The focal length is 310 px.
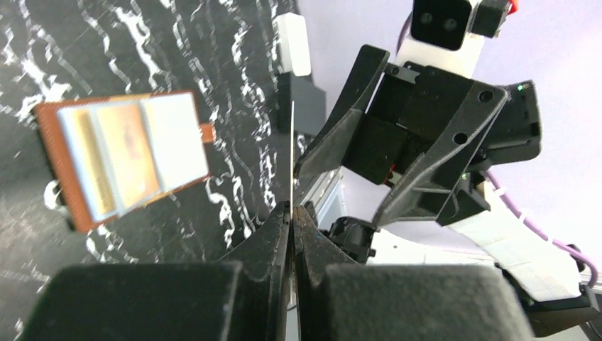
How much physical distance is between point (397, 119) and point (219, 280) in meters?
0.24

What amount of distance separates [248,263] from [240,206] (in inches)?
14.51

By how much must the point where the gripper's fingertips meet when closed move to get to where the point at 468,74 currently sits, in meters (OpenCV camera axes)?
(0.134, -0.093, 0.082)

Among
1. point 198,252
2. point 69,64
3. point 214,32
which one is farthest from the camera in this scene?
point 214,32

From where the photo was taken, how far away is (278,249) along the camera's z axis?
0.295ft

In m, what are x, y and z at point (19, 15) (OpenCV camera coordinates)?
(-0.195, -0.111, 0.215)

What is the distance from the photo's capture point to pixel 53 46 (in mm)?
233

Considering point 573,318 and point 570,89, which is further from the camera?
point 570,89

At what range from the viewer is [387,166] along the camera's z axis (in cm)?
25.0

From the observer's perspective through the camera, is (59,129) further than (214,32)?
No

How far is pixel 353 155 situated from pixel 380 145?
0.081 feet

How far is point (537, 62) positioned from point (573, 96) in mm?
86

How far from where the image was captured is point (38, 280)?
224 millimetres

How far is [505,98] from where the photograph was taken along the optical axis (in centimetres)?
20.2

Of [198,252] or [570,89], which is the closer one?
[198,252]

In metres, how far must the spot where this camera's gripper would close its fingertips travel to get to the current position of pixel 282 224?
0.04

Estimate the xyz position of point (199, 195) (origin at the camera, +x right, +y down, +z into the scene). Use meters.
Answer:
(-0.116, 0.026, 0.369)

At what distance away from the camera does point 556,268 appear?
0.36m

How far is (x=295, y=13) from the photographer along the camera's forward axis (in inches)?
23.44

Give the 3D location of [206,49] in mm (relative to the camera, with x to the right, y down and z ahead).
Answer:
(-111, -154, 380)

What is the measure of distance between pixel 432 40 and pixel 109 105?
268mm

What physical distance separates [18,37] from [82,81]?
46 millimetres

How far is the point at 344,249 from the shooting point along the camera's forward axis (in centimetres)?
48.3

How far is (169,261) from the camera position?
32.8 cm

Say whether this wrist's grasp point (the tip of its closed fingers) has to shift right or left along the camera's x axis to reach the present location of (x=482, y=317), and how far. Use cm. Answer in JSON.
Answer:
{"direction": "right", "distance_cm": 2.1}

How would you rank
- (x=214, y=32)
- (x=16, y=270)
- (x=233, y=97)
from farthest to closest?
1. (x=233, y=97)
2. (x=214, y=32)
3. (x=16, y=270)

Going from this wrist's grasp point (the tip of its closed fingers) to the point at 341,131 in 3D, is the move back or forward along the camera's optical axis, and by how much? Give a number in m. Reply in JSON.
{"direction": "forward", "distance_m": 0.078}
